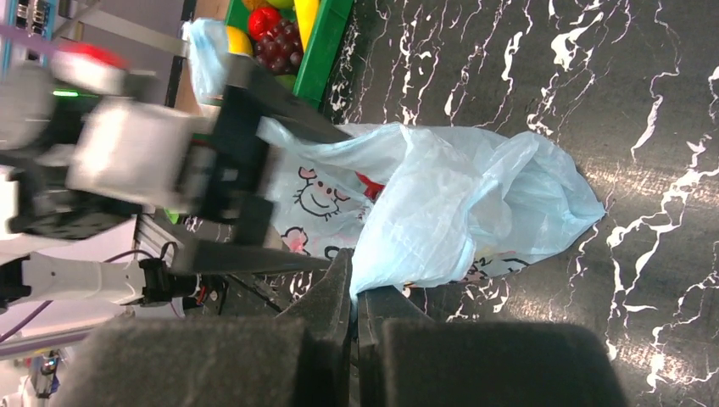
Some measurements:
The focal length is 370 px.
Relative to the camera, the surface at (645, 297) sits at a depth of 323 mm.
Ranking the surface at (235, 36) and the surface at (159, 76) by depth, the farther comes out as the surface at (159, 76).
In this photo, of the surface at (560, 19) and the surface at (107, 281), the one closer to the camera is the surface at (560, 19).
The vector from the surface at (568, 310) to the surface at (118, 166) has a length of 390 mm.
